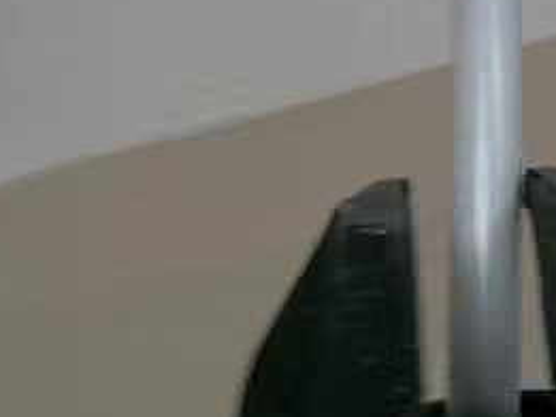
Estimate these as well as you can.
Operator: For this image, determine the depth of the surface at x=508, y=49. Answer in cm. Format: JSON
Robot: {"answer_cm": 9.3}
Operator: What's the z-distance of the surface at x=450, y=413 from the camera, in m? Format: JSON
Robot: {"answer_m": 0.086}
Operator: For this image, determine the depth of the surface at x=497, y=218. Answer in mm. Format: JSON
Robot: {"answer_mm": 89}
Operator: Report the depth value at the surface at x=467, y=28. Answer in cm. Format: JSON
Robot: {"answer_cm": 9.4}
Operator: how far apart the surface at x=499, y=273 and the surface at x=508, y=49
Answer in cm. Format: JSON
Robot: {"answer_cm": 2.6}
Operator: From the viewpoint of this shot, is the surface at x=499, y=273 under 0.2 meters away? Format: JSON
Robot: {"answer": true}
